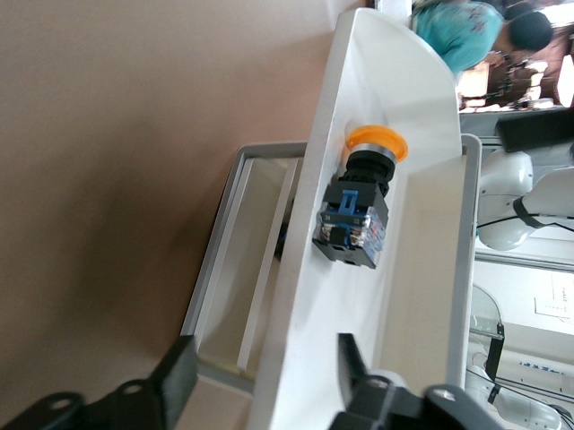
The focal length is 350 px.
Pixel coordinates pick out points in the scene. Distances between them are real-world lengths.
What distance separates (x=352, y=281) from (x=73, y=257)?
0.756 ft

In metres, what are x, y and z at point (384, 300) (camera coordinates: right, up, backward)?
(0.090, -0.078, -0.330)

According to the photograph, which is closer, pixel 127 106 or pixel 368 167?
pixel 368 167

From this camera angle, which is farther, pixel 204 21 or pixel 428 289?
pixel 204 21

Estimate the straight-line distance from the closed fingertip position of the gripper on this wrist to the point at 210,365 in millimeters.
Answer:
244

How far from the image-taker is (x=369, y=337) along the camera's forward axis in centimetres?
30.8

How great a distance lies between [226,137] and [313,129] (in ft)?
0.828

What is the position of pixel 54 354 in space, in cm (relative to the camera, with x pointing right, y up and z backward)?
(-19.2, -11.0, -28.0)

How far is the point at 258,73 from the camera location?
48.8 cm

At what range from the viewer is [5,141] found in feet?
0.786

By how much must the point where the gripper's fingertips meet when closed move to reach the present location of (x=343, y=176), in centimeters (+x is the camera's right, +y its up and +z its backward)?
(4.5, 9.0, -5.7)

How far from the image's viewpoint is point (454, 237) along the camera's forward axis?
1.024ft

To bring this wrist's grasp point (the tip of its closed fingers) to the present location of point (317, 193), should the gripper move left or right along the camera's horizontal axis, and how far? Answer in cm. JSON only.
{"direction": "right", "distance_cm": 2.6}

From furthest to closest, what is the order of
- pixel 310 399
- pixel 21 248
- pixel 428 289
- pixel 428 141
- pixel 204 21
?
pixel 204 21 → pixel 428 141 → pixel 428 289 → pixel 21 248 → pixel 310 399

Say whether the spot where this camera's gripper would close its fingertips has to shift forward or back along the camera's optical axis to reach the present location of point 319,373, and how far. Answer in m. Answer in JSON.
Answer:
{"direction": "forward", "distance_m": 0.062}

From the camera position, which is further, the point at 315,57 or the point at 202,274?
the point at 315,57

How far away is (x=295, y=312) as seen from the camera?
172 mm

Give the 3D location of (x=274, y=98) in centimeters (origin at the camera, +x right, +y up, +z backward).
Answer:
(-2.3, 18.3, -52.8)

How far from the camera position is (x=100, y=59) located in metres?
0.291

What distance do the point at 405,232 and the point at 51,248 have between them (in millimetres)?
315

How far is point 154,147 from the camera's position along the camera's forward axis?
0.347 meters

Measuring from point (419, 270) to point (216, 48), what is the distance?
0.337m

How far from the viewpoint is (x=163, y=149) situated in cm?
35.7

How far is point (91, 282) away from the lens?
303 mm

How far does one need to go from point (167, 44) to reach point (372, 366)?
0.369 m

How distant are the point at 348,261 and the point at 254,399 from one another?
9.7 cm

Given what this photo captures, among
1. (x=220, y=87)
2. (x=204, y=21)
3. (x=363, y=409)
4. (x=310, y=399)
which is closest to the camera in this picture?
(x=363, y=409)
